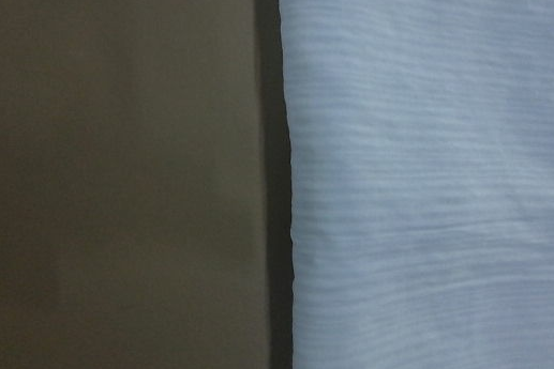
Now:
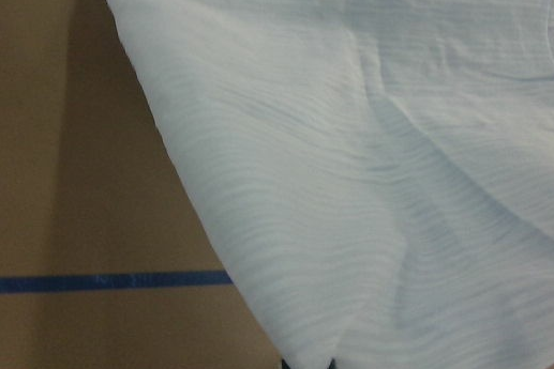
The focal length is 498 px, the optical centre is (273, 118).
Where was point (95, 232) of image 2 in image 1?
out of view
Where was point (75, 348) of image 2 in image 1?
out of view
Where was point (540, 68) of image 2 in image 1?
out of view
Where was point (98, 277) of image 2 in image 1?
out of view
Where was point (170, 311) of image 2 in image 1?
out of view
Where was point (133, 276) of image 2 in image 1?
out of view
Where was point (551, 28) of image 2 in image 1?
out of view
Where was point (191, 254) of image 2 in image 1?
out of view
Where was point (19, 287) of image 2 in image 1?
out of view
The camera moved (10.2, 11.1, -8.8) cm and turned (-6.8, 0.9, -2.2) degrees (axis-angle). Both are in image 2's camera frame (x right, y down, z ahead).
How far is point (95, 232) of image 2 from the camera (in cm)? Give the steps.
Match in image 1: out of view, so can't triangulate
Depth by eye ~ 31.4 cm
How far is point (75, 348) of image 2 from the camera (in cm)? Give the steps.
Match in image 1: out of view, so can't triangulate
Depth by eye ~ 31.4 cm
